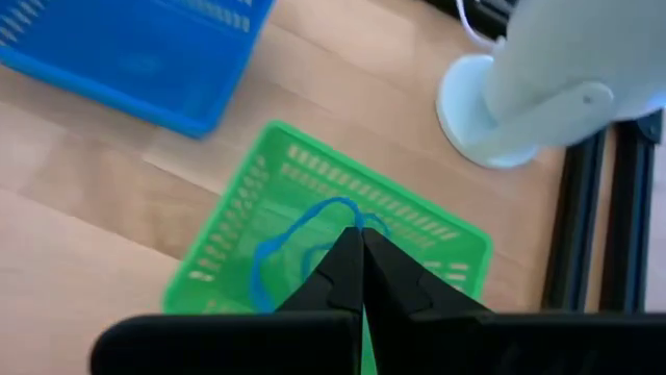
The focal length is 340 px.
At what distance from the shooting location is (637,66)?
15.5 cm

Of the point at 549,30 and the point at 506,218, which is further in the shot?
the point at 506,218

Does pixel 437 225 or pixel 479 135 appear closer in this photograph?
pixel 437 225

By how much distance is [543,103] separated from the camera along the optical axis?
20.1 cm

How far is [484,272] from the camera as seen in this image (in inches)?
7.77

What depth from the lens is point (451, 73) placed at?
0.288 metres

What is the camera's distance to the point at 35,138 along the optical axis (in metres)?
0.208

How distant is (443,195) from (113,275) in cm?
23.4

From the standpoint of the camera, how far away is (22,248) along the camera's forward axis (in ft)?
0.631

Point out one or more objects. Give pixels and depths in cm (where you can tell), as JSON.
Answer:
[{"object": "thin blue rubber band", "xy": [267, 249]}, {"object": "small green basket", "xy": [427, 234], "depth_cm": 22.5}]

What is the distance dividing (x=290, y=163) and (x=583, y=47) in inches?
6.54

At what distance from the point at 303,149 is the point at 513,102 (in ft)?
0.470

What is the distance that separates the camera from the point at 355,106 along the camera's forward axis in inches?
10.55

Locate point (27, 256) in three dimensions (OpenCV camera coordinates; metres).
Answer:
(-0.174, 0.041, 0.192)

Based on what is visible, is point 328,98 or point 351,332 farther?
point 328,98

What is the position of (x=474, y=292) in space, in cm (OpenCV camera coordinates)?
(8.2, 6.1, 19.4)

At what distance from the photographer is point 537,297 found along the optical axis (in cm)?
26.7

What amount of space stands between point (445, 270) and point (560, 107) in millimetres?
119
